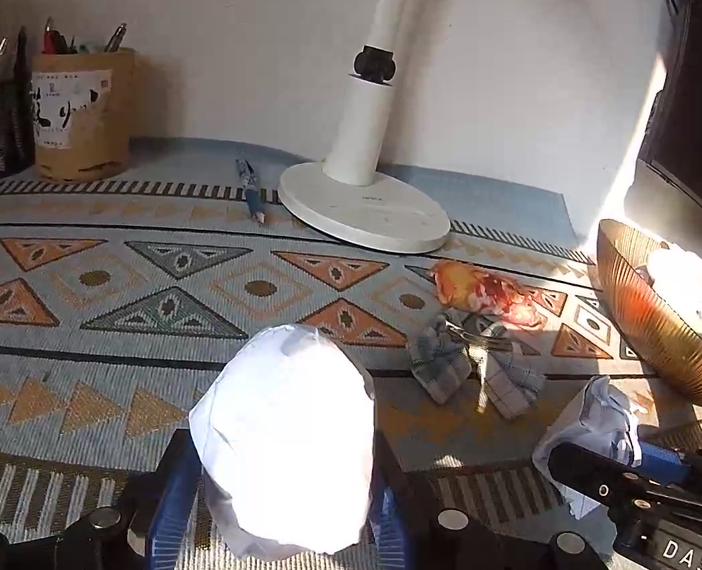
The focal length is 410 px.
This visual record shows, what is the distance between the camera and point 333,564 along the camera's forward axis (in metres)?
0.12

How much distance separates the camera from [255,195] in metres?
0.33

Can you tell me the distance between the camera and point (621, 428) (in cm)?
16.0

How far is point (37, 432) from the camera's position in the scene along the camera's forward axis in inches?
4.80

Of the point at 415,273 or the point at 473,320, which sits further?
the point at 415,273

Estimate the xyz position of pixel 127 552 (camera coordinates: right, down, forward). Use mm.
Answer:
(-39, 48, 55)

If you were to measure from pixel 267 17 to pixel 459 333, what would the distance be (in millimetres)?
341

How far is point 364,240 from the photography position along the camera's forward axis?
1.011 feet

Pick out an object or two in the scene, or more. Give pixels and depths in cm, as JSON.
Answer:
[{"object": "patterned tabletop", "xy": [9, 355], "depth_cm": 14.5}, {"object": "white paper wad", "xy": [289, 443], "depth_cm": 9.4}]

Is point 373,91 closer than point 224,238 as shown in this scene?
No

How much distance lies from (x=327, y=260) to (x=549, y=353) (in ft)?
0.57

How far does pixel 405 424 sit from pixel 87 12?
45.2 centimetres

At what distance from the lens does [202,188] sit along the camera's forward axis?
1.106ft

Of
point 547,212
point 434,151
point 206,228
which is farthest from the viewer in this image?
point 547,212

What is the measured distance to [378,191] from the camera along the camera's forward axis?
386mm

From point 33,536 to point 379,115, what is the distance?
0.38 meters

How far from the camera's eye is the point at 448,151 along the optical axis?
0.47m

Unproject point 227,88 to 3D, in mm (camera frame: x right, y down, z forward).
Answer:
(-117, -206, 378)
